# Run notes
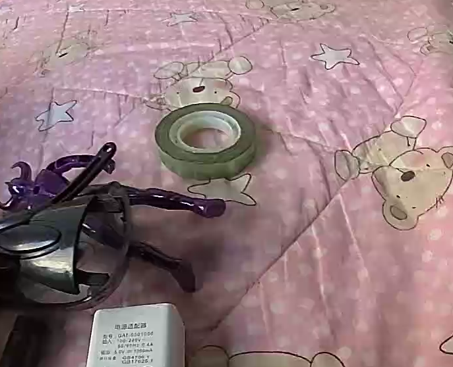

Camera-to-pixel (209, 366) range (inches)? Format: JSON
{"result_in": 5.1}
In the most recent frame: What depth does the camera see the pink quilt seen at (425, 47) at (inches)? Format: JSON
{"result_in": 9.3}
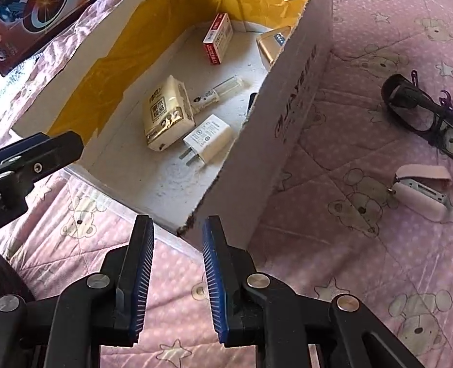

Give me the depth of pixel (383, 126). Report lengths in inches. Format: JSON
{"result_in": 10.7}
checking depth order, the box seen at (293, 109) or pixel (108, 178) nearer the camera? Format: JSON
{"result": "box seen at (293, 109)"}
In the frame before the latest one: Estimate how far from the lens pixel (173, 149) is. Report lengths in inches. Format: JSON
{"result_in": 7.4}
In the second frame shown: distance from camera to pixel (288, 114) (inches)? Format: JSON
{"result_in": 8.9}
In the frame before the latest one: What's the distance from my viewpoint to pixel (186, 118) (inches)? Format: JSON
{"result_in": 8.0}
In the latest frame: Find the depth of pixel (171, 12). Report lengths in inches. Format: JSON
{"result_in": 14.4}
